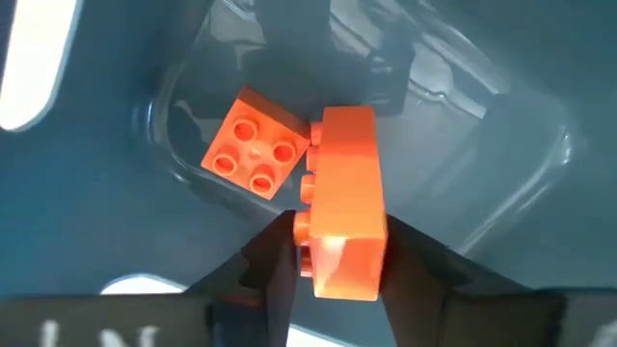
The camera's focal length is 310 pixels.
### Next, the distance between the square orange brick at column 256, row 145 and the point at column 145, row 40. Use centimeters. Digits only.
5.2

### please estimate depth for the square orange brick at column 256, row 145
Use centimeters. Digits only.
11.8

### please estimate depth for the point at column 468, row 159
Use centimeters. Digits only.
15.3

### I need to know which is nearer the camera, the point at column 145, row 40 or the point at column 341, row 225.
point at column 341, row 225

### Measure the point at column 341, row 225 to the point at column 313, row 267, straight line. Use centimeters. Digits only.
1.6

